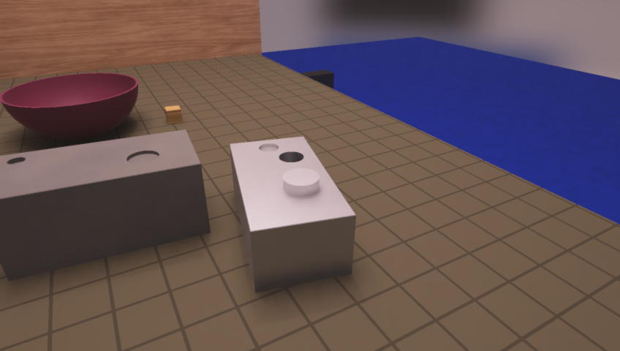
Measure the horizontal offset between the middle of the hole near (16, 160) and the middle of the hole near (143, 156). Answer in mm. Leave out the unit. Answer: 105
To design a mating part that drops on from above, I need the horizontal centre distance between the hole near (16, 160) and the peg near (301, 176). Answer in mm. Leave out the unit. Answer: 243
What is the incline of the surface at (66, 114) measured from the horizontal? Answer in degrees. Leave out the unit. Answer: 76
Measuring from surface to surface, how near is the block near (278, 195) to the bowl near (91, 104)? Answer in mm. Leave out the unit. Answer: 222
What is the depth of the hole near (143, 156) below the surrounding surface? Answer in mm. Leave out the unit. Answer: 3
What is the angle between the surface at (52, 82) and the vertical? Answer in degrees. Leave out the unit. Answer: 11
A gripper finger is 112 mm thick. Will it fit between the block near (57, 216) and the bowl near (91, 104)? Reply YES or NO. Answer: YES
